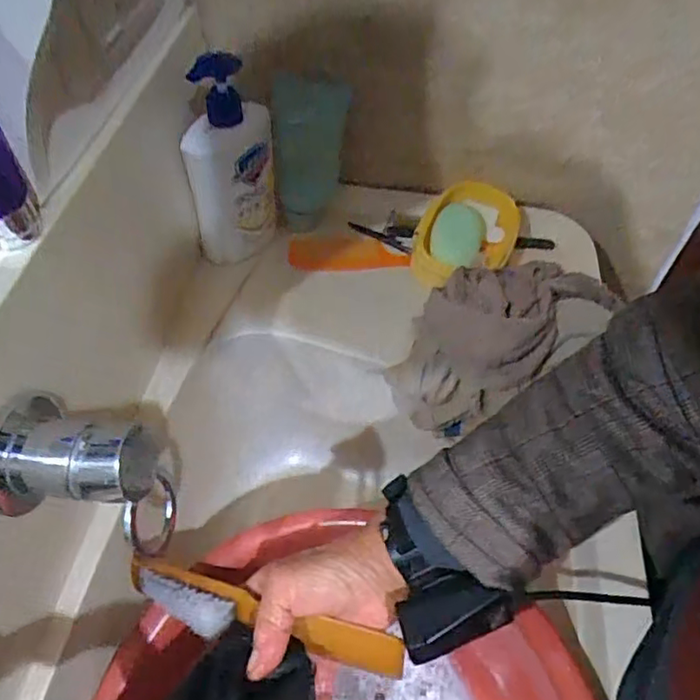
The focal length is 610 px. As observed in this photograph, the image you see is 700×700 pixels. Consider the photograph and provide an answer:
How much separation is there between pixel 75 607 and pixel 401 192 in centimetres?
49.3

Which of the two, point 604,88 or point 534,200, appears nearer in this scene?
point 604,88

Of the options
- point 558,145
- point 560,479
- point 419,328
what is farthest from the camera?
point 558,145

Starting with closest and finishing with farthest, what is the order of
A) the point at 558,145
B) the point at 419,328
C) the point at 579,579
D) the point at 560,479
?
the point at 560,479 < the point at 579,579 < the point at 419,328 < the point at 558,145

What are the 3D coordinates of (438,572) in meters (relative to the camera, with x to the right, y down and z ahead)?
(0.055, 0.140, 0.382)

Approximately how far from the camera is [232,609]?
1.385ft

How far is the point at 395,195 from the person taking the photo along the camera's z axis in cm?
66.7

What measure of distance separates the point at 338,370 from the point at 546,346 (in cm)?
20.1

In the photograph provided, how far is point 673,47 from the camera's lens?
54.1 cm

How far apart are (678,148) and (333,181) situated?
1.132 ft

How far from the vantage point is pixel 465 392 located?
0.52 m

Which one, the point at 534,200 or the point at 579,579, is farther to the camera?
the point at 534,200

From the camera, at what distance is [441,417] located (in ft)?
1.78

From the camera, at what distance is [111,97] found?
47.6 cm

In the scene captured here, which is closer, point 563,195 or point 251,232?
point 251,232

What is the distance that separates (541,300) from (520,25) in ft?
0.98

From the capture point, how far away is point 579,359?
377 millimetres

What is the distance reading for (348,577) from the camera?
39.5cm

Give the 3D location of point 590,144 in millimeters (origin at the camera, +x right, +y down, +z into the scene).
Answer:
(245, -209, 620)

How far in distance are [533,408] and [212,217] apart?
0.35 m

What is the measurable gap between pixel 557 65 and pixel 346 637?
516mm

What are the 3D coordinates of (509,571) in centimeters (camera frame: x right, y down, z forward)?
(9.6, 13.3, 36.6)

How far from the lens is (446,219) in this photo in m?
0.62
